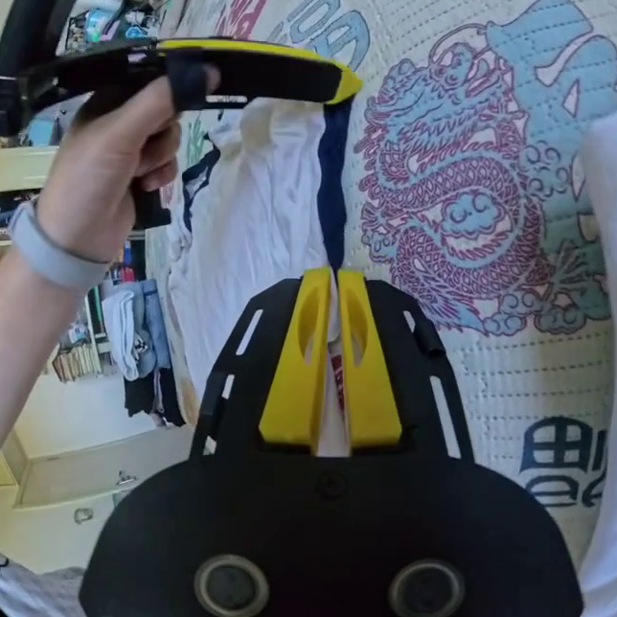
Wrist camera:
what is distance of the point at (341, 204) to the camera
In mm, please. About 154 millimetres from the camera.
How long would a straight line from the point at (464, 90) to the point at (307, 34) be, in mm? It's about 154 millimetres.
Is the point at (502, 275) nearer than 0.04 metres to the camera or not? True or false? False
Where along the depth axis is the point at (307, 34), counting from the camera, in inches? 5.8 inches.
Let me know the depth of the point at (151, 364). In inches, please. 27.9 inches from the camera.
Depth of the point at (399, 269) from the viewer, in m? Looks like 0.134 metres.
